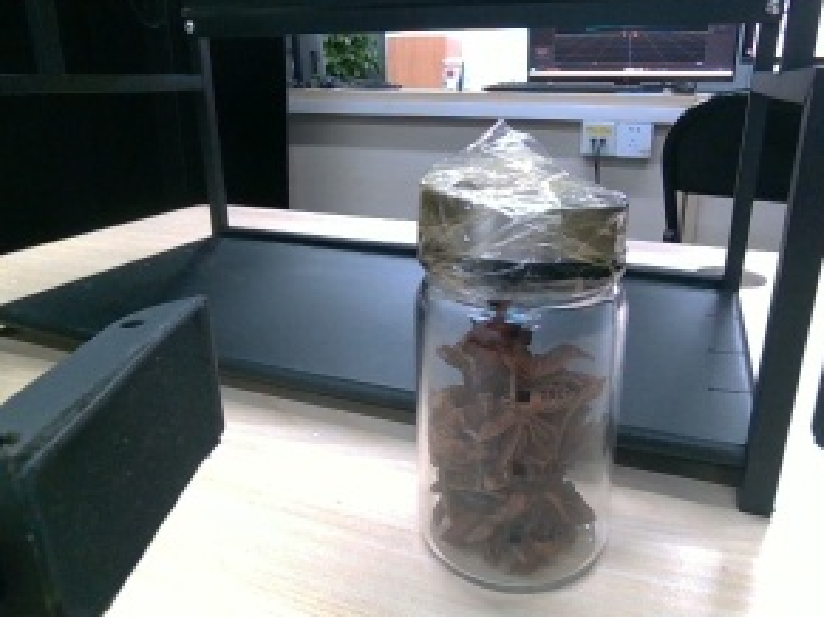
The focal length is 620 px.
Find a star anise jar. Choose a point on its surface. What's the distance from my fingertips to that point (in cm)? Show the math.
Where the fingertips would meet: at (509, 314), depth ≈ 11.2 cm
Star anise jar: at (516, 406), depth ≈ 18.3 cm
Forward = object depth - fingertip depth = 18.3 - 11.2 = 7.1 cm
Right of the fingertips ≈ 0.8 cm
Down from the fingertips ≈ 3.1 cm
Straight-line distance = √(forward² + right² + down²) = √(7.1² + 0.8² + 3.1²) = 7.8 cm
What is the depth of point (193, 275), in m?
0.492
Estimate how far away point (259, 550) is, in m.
0.222
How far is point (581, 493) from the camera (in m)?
0.197
